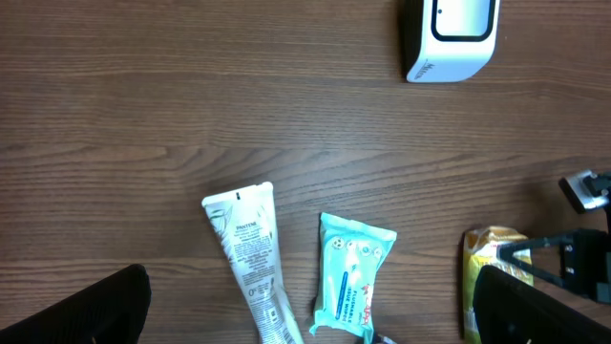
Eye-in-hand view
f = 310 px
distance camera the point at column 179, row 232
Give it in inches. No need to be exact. 13 in
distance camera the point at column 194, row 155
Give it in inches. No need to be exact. 14 in
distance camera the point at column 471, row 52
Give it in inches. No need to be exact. 13 in
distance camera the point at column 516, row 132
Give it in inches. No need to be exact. 16 in
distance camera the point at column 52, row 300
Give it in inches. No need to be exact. 13 in
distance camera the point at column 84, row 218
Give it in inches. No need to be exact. 13 in
